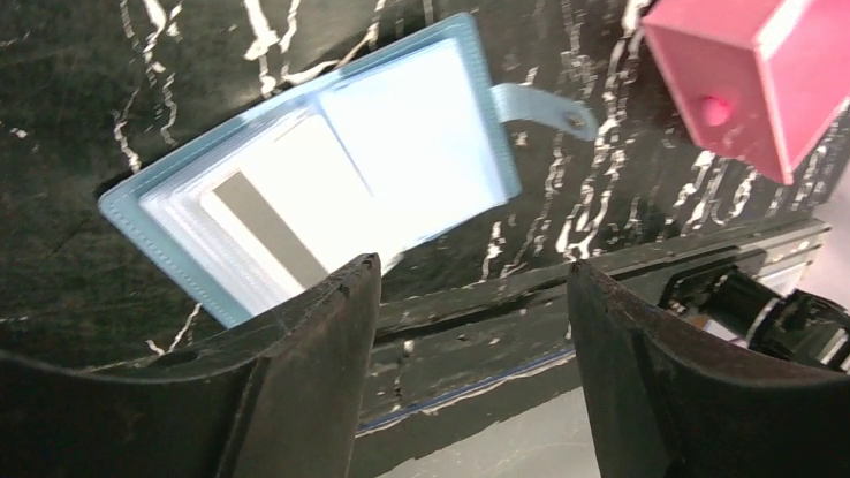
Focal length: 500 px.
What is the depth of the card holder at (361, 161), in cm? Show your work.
Actual size ≈ 17.6 cm
Edge pixels: (164, 271), (515, 84)
Size in the image = √((515 - 164)² + (271 - 84)²) = 398 px
Distance = focal length · actual size / size in the image = 500 · 17.6 / 398 = 22.1 cm
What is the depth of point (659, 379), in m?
0.076
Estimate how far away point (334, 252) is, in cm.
22.4
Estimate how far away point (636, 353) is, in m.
0.087
